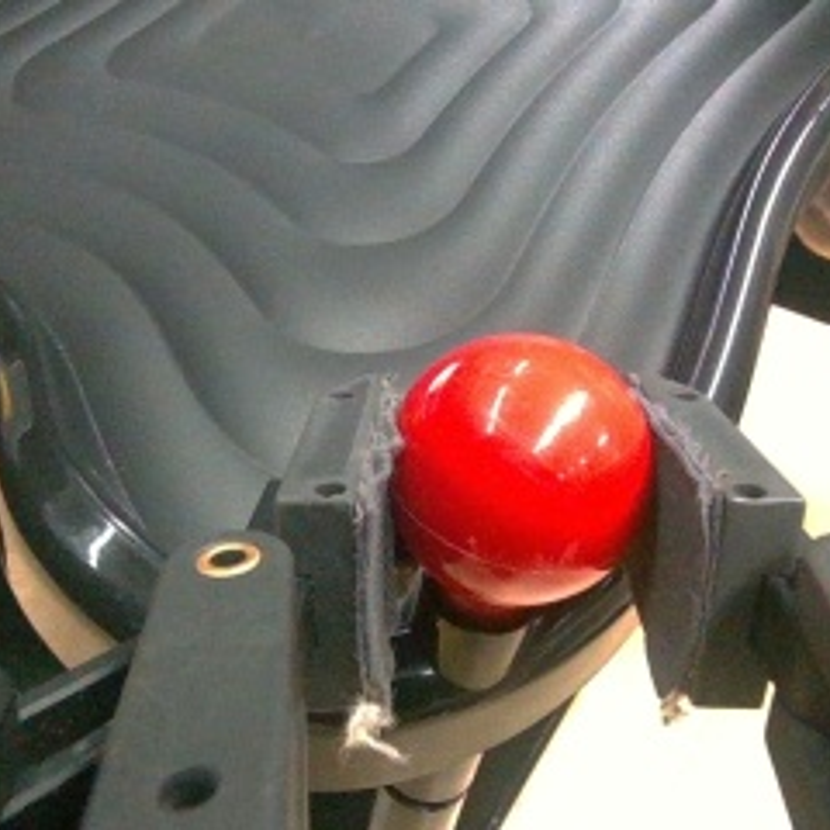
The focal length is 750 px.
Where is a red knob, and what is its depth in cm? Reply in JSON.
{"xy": [523, 472], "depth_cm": 8.3}
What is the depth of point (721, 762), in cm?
21.8
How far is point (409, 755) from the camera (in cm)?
9.9
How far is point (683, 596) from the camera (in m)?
0.080
